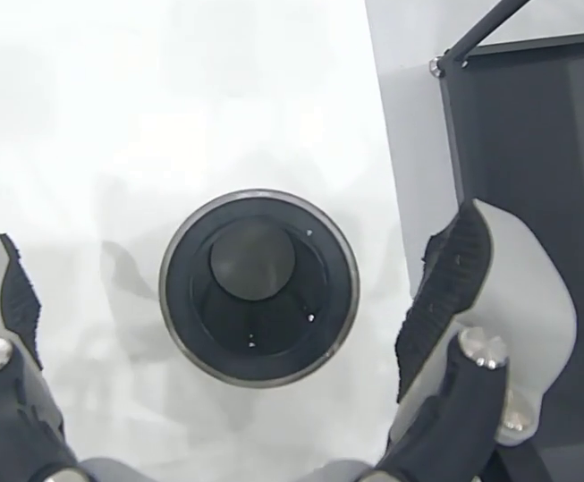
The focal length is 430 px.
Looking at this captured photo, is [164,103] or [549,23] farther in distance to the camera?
[549,23]

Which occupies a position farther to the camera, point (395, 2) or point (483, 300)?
point (395, 2)

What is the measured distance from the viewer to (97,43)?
0.163 m

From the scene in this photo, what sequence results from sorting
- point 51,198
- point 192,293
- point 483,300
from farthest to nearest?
point 51,198
point 192,293
point 483,300

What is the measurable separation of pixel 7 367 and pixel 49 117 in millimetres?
127

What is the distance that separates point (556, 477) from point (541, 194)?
1.619 ft

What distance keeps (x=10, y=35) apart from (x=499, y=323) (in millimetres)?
201

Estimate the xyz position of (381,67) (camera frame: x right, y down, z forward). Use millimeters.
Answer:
(172, -340, 840)

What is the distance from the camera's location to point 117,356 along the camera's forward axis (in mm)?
173

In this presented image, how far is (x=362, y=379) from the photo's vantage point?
0.181 meters

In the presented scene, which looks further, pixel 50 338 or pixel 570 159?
pixel 570 159

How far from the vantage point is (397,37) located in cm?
84.0

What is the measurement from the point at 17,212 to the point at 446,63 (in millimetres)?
812

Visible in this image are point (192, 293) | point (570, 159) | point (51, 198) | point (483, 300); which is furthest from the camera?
point (570, 159)

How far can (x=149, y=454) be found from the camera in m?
0.178

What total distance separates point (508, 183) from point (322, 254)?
77.6 centimetres

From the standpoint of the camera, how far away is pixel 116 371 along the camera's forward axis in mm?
174

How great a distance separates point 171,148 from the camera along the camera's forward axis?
16.8cm

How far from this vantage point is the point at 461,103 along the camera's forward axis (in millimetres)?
784

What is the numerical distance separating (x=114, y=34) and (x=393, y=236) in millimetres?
141

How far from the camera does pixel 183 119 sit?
0.168 metres

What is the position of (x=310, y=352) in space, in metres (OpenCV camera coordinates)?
(0.004, 0.027, 0.107)

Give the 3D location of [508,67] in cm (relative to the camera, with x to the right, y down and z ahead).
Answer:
(38.9, -31.3, 78.4)
